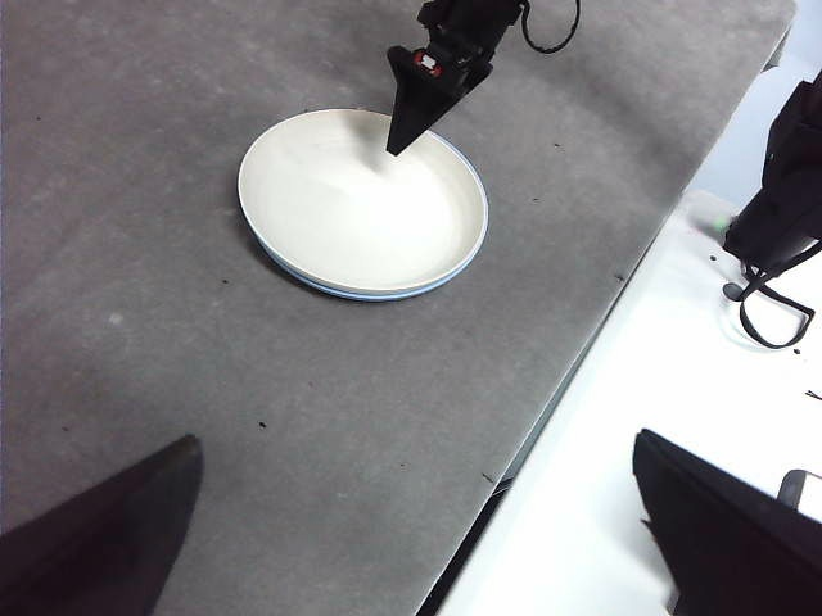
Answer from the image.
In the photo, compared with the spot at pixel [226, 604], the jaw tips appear higher.
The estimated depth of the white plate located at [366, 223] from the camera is 49 cm.
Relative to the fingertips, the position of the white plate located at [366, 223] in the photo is higher.
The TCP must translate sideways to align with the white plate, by 5 cm to the left.
